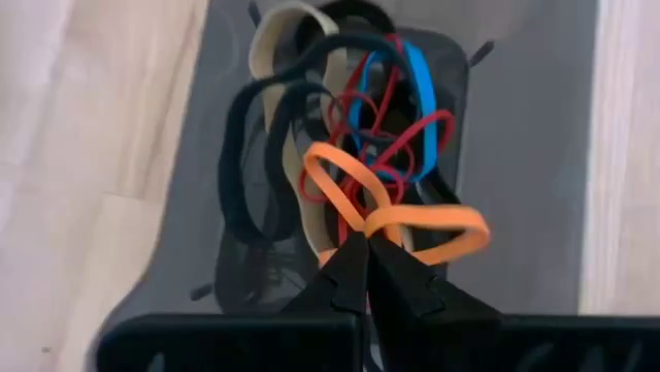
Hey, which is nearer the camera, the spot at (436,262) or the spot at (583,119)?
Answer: the spot at (436,262)
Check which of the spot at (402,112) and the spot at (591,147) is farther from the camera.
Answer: the spot at (591,147)
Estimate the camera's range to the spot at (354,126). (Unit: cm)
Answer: 15.7 cm
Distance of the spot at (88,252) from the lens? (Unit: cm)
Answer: 17.3 cm
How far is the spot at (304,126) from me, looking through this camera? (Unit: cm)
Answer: 17.5 cm
